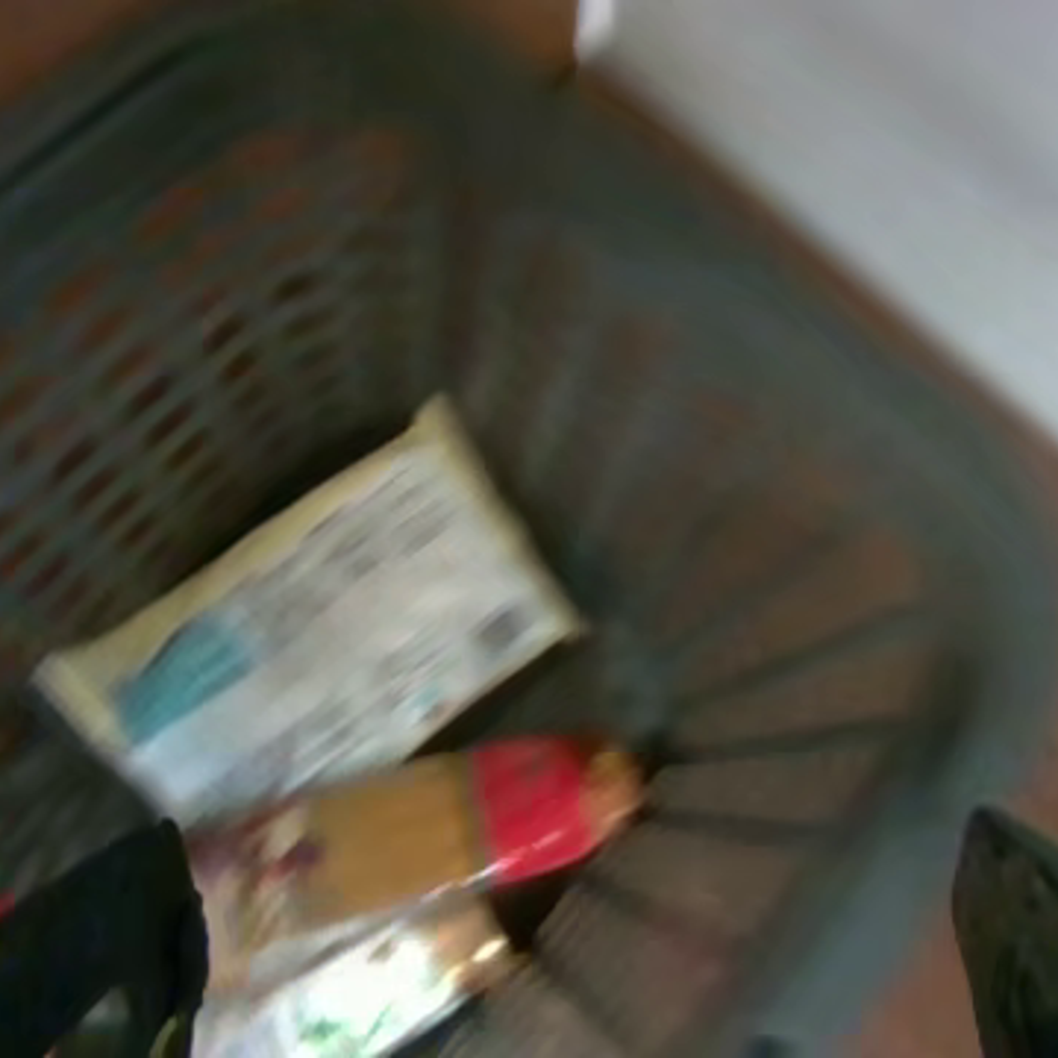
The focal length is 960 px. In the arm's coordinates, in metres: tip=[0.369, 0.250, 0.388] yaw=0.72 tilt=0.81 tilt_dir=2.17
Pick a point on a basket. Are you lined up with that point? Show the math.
Basket: pixel (289, 230)
Spot straight below the gripper: (479, 871)
Gap right in the image ≈ -0.083 m
Gap up in the image ≈ 0.221 m
Image right, in the arm's axes = (cos(yaw), sin(yaw)) = (cos(0.72), sin(0.72)) = (0.752, 0.659)
Image up, in the arm's axes = (-sin(yaw), cos(yaw)) = (-0.659, 0.752)
Move = gap right * image right + gap up * image up = -0.083 * (0.752, 0.659) + 0.221 * (-0.659, 0.752) = (-0.208, 0.111) m
Target = tip + move = (0.369, 0.250) + (-0.208, 0.111) = (0.161, 0.361) m
Length of the move = sqrt((-0.208)^2 + 0.111^2) = 0.236 m
Lined up (within 0.02 m)? 0.236 >= 0.02, so no
